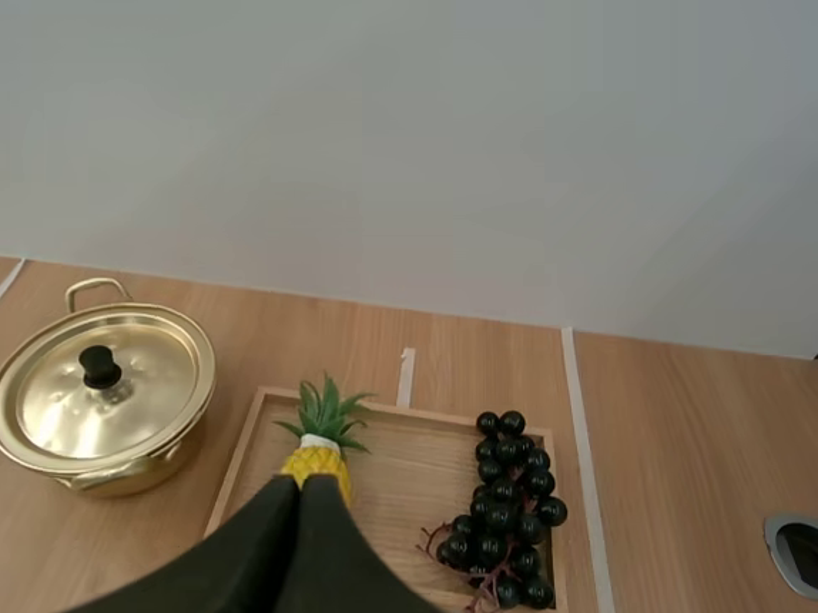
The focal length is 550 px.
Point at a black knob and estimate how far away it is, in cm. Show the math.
Position in the image: (100, 369)
Opposite edges: (95, 345), (105, 388)
Size in pixels = √((105 - 95)² + (388 - 345)²) = 44 px
Real size ≈ 3.4 cm
Depth = focal length · real size / size in pixels = 550 · 3.4 / 44 = 42.5 cm
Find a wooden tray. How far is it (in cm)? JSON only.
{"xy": [416, 478], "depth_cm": 45.7}
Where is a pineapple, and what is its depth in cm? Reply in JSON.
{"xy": [325, 421], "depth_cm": 43.2}
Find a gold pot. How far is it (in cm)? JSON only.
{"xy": [97, 402], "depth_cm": 41.2}
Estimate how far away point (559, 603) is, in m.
0.378
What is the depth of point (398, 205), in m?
0.510
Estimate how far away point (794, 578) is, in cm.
42.1
